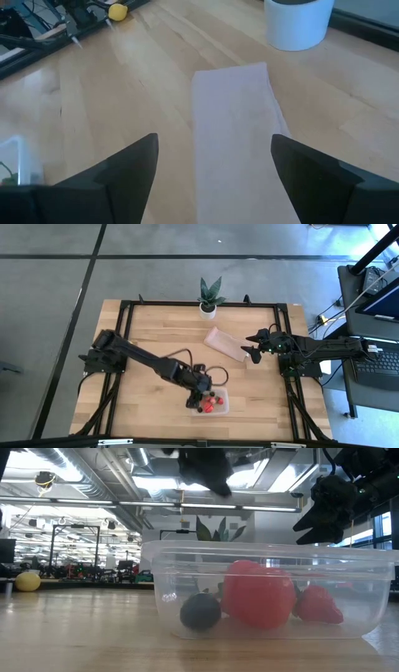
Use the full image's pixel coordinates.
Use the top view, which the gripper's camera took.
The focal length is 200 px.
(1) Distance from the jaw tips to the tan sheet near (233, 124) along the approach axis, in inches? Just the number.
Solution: 6
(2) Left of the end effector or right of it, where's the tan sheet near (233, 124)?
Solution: right
